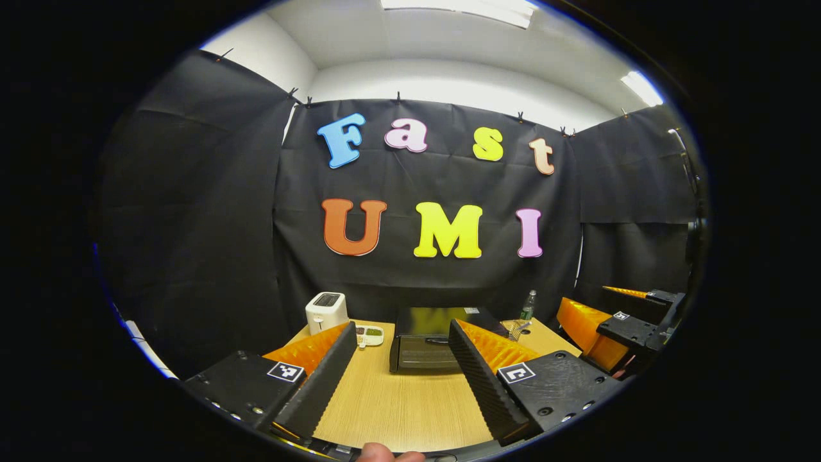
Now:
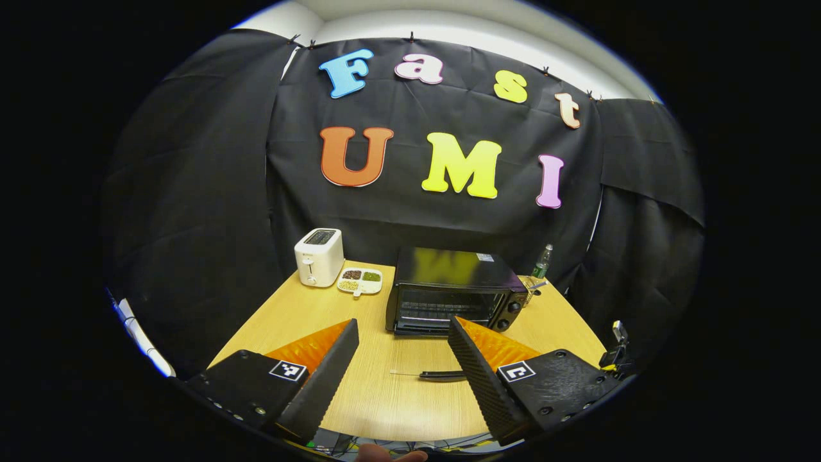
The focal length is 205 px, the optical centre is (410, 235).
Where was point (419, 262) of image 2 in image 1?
[416, 318]
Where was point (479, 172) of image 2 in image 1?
[463, 235]
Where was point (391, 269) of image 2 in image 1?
[391, 326]
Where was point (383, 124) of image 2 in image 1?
[377, 196]
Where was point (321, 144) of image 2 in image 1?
[323, 215]
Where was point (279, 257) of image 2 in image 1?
[286, 314]
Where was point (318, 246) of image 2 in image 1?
[326, 307]
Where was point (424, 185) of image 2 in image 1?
[416, 252]
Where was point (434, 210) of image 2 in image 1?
[426, 273]
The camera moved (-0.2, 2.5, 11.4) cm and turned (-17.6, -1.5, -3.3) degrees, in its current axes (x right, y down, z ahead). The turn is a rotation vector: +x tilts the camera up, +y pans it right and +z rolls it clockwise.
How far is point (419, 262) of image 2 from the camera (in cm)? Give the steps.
Same point in image 1: (416, 318)
Lens distortion: too large to triangulate
Estimated depth: about 50.3 cm
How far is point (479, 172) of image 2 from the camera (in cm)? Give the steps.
Same point in image 1: (463, 235)
Lens distortion: too large to triangulate
Estimated depth: about 78.7 cm
